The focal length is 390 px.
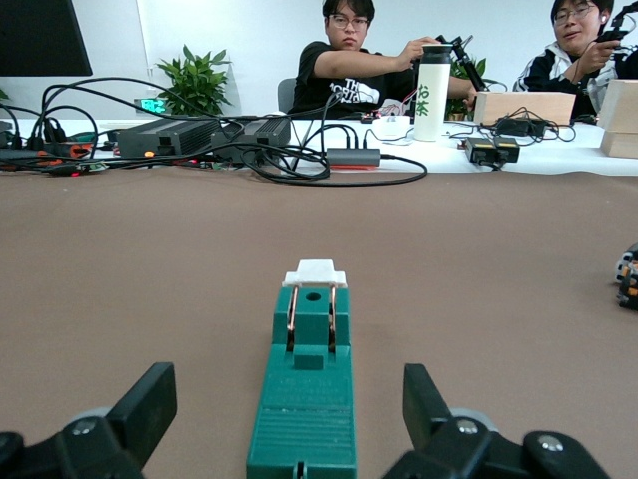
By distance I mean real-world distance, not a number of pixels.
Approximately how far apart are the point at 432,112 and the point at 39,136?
32.30 inches

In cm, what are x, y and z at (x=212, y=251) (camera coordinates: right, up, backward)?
(-10.5, -1.2, -38.1)

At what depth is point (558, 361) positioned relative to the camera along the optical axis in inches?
9.40

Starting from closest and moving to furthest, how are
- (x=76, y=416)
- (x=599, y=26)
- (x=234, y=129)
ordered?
(x=76, y=416)
(x=234, y=129)
(x=599, y=26)

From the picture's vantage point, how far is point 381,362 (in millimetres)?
240

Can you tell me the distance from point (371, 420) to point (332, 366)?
38 millimetres

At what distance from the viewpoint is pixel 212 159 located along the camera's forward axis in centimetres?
67.2

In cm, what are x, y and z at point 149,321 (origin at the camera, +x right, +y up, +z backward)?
(-12.2, -5.9, -27.8)

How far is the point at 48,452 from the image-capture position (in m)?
0.10

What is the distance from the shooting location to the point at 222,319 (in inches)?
11.05

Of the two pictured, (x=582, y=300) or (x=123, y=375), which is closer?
(x=123, y=375)

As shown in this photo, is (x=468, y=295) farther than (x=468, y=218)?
No

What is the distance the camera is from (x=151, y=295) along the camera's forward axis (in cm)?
31.0

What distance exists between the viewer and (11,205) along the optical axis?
1.657ft

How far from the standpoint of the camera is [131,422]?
0.379 ft

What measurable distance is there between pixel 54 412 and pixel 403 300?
0.23 meters

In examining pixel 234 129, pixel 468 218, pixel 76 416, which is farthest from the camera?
pixel 234 129

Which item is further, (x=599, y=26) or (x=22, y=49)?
(x=599, y=26)

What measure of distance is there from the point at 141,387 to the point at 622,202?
60.3cm

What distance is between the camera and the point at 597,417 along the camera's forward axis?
201 millimetres

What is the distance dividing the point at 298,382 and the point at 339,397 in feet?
0.07

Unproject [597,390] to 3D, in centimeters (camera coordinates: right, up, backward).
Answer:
(15.9, -8.6, -21.7)

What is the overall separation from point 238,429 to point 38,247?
32.2 cm
